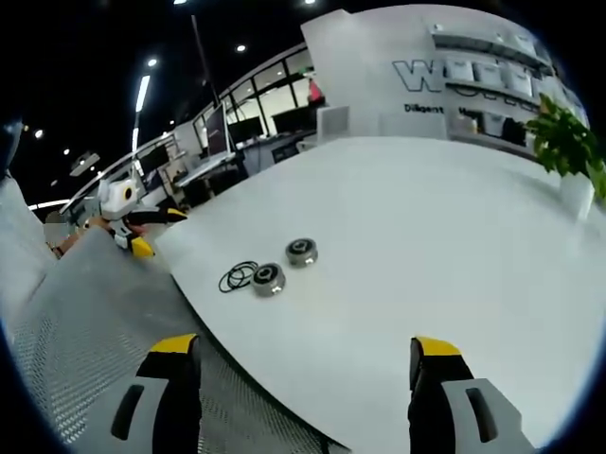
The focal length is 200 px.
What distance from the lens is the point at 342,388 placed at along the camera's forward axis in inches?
5.01

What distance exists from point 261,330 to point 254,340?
0.044 ft

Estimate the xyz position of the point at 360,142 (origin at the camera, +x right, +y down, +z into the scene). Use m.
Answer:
(0.287, -0.523, 0.927)

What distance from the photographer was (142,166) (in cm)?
249.6

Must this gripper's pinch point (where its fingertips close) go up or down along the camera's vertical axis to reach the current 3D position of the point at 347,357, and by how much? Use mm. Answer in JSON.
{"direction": "down", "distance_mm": 37}

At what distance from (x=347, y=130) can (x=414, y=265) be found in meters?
1.95

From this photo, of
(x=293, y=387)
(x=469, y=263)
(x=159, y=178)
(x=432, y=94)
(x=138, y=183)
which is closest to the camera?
(x=293, y=387)

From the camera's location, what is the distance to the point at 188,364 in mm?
67

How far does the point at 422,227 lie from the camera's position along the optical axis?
0.862ft

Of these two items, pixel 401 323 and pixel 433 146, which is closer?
pixel 401 323

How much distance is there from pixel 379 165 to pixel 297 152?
76.70 inches

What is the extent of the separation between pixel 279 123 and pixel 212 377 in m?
3.80

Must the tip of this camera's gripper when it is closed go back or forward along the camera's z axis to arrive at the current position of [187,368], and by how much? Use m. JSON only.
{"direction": "back", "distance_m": 0.062}

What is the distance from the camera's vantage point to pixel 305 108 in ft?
8.96

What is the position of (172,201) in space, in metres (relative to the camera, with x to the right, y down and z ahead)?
(-2.574, -0.785, 3.225)

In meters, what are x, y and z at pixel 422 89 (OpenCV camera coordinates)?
(1.383, -1.805, 1.530)

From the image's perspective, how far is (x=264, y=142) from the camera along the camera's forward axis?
7.280 ft

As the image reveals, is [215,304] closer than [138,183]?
Yes

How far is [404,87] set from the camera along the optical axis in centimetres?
162.7

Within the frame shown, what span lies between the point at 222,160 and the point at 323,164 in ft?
1.30

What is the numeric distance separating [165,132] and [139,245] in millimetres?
5877

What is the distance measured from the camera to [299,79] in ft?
8.91

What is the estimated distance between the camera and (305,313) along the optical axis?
7.83 inches

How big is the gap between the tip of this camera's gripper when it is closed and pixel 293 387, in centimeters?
6.3

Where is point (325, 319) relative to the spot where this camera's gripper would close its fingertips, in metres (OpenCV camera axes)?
(0.016, 0.015, 0.062)

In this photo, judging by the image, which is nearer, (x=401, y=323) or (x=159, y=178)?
(x=401, y=323)

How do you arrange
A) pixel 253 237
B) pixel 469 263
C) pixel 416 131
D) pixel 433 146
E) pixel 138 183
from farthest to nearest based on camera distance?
pixel 138 183 → pixel 416 131 → pixel 433 146 → pixel 253 237 → pixel 469 263
